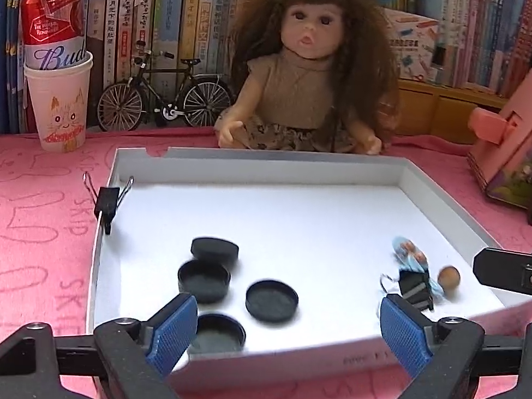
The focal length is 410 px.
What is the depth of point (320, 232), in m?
0.344
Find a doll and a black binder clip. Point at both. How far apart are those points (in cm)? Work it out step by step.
Doll: at (314, 68), depth ≈ 42.7 cm
Black binder clip: at (107, 199), depth ≈ 26.7 cm
Gap in the image plane ≈ 21.0 cm
Depth gap = 42.7 − 26.7 = 16.0 cm
Straight-line distance = √(gap in the image plane² + depth gap²) = √(21.0² + 16.0²) = 26.4 cm
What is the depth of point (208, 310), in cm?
24.4
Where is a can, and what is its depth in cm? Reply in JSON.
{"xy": [53, 29], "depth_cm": 31.6}
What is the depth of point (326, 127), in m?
0.455
